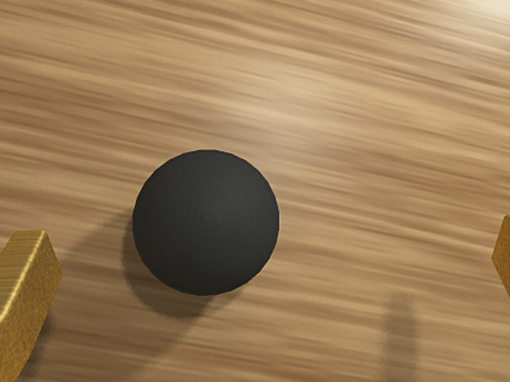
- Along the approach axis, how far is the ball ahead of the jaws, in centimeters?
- approx. 1.2 centimetres
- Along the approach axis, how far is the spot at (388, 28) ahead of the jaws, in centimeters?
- approx. 10.1 centimetres
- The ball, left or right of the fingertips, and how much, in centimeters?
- 1.9 centimetres left
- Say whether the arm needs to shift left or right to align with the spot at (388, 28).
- right
